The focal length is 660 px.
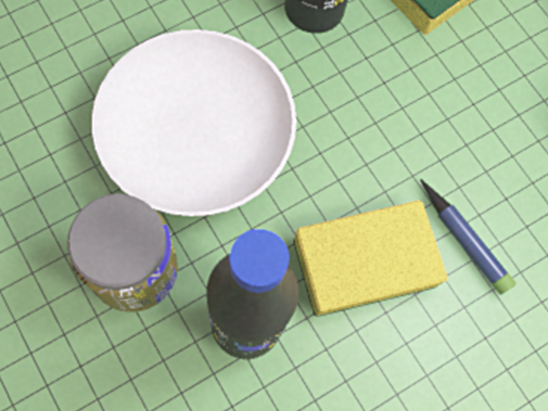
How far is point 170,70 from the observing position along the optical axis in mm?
607

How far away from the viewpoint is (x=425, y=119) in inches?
24.67

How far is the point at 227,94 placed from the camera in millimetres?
614

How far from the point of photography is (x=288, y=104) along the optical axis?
1.897 feet

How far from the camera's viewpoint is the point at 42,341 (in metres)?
0.536

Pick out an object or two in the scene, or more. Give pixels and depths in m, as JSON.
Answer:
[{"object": "bottle", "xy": [252, 295], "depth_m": 0.357}, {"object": "marker", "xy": [471, 241], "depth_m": 0.574}]

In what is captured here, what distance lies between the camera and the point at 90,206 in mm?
475

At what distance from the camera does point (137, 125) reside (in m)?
0.596
